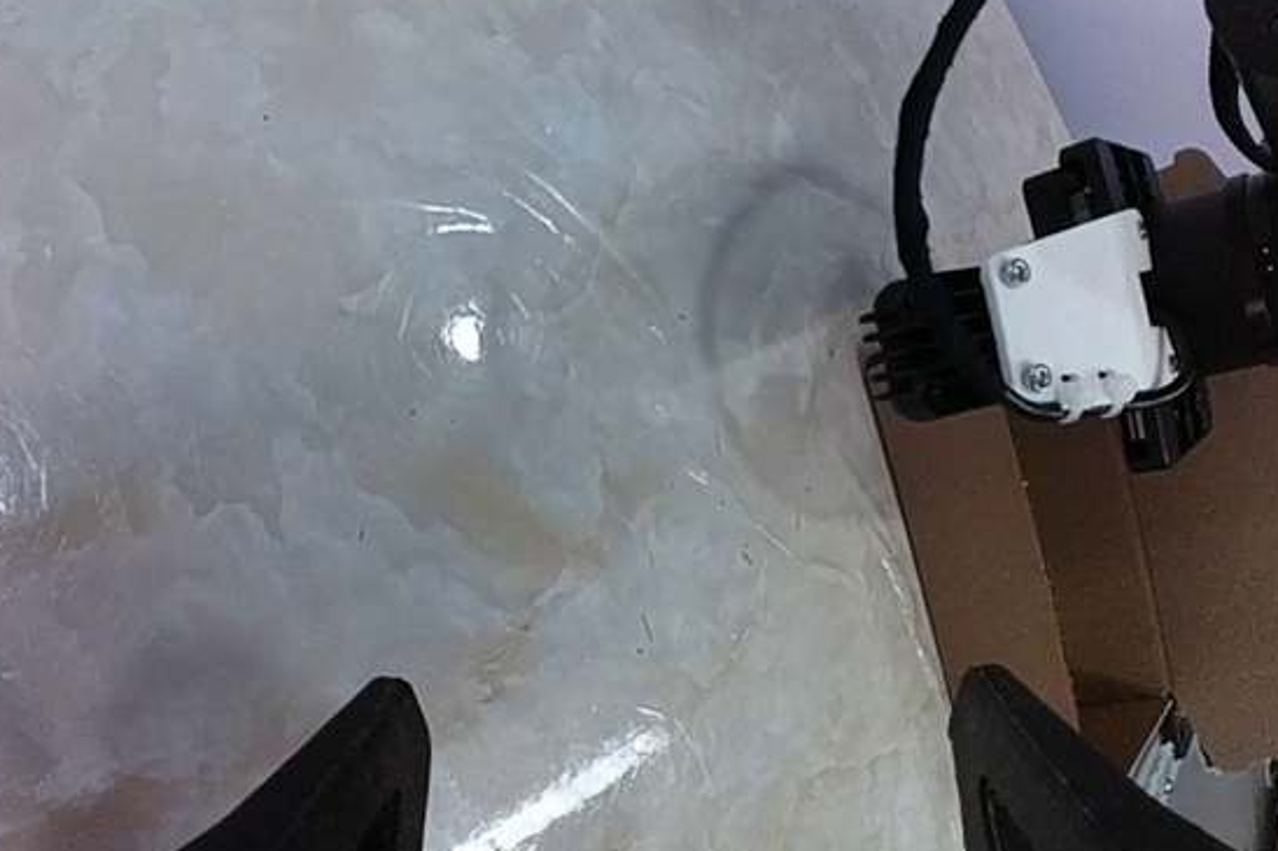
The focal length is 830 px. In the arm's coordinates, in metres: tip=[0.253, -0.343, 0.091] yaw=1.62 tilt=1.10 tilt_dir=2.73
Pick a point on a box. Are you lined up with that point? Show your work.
Box: at (1230, 586)
Spot straight below the gripper: (422, 700)
Gap right in the picture ≈ 0.282 m
Gap up in the picture ≈ 0.020 m
Picture right, in the arm's axes = (cos(yaw), sin(yaw)) = (cos(1.62), sin(1.62)) = (-0.049, 0.999)
Picture up, in the arm's axes = (-sin(yaw), cos(yaw)) = (-0.999, -0.049)
Move = gap right × picture right + gap up × picture up = 0.282 × (-0.049, 0.999) + 0.020 × (-0.999, -0.049) = (-0.034, 0.281) m
Goal = tip + move = (0.253, -0.343) + (-0.034, 0.281) = (0.219, -0.062) m
Distance to move = √((-0.034)² + 0.281²) = 0.283 m
Lined up (within 0.02 m)? 0.283 ≥ 0.02, so no
